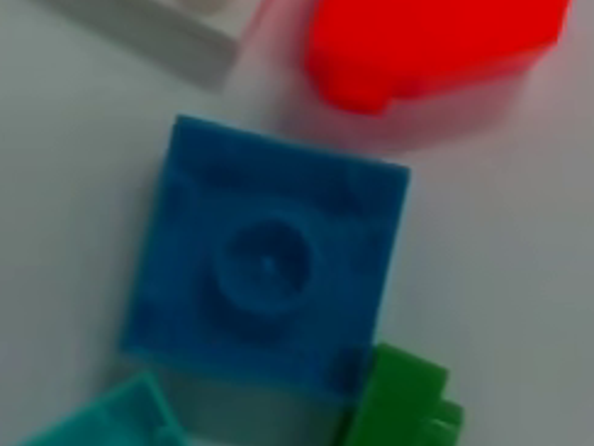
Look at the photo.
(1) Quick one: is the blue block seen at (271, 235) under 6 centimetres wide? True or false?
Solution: True.
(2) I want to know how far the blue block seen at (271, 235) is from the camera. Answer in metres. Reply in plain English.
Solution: The depth of the blue block seen at (271, 235) is 0.190 metres.
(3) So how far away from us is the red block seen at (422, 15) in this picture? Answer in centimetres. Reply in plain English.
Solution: Measured from the camera, the red block seen at (422, 15) is 19.0 centimetres away.
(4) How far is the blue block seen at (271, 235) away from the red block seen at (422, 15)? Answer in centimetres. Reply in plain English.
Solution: Straight-line distance, the blue block seen at (271, 235) to the red block seen at (422, 15): 3.4 centimetres.
